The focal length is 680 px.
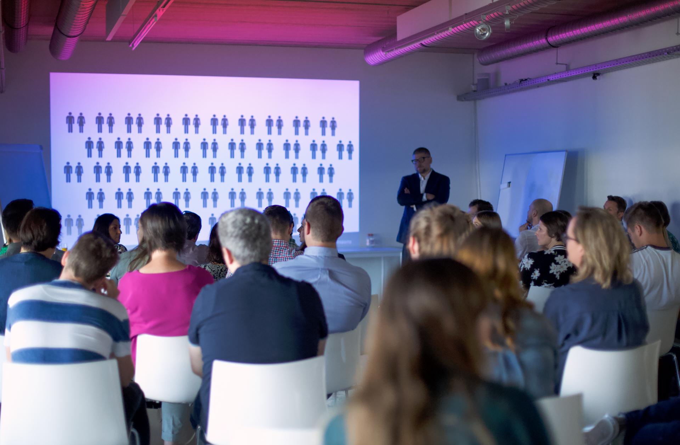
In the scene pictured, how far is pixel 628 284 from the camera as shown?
2719mm

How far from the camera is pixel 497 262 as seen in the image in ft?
6.94

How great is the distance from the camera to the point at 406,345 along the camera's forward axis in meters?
1.05

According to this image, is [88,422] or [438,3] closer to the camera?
[88,422]

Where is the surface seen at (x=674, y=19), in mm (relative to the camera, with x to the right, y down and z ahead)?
(3321, -2019, 6730)

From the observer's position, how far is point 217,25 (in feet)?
26.3

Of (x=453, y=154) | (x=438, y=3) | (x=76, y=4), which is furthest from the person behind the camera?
(x=453, y=154)

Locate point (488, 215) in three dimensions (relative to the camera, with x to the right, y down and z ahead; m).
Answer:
(1.00, -0.05, 4.59)

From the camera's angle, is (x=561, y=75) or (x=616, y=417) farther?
(x=561, y=75)

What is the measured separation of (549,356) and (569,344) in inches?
35.6

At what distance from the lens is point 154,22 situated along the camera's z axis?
589cm

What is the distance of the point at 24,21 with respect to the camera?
264 inches

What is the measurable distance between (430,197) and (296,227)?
2821 millimetres

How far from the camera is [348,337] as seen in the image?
3037 mm

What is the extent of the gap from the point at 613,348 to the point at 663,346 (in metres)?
1.29

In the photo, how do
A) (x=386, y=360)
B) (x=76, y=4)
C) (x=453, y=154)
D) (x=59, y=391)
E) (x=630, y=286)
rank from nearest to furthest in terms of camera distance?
(x=386, y=360) → (x=59, y=391) → (x=630, y=286) → (x=76, y=4) → (x=453, y=154)

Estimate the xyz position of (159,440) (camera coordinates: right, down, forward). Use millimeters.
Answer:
(-1034, 1253, 3887)

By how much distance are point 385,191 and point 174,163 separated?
9.83 ft

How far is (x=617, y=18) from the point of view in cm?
670

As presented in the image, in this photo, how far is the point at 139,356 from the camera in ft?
9.79

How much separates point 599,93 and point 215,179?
488cm

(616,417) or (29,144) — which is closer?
(616,417)

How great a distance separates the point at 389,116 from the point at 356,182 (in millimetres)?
1111
